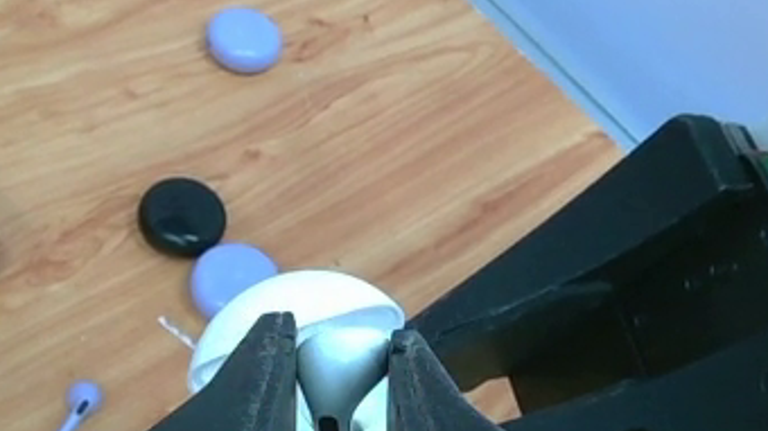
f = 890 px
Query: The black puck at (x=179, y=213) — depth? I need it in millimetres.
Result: around 482 mm
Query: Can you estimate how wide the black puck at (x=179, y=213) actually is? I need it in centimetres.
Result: around 4.6 cm
